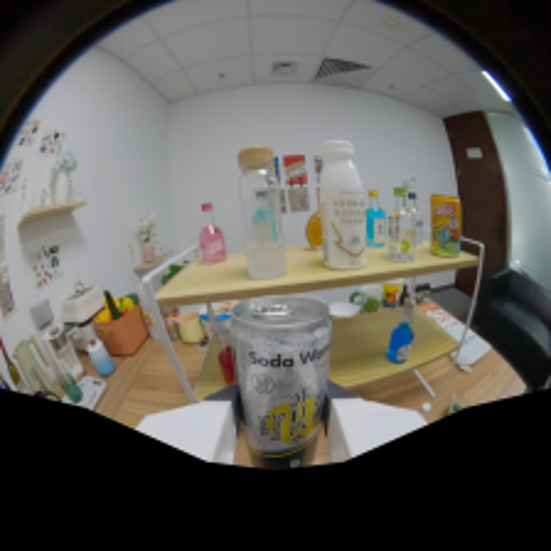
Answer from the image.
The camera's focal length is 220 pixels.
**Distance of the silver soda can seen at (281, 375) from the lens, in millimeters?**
Depth: 85 mm.

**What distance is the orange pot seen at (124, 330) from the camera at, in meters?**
0.566 m or so.

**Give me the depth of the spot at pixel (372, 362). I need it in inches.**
Somewhere near 12.0 in.

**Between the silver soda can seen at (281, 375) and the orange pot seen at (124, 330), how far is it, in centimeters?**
They're about 71.0 cm apart.

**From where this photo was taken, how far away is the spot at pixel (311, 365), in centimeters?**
8.7 cm or so.

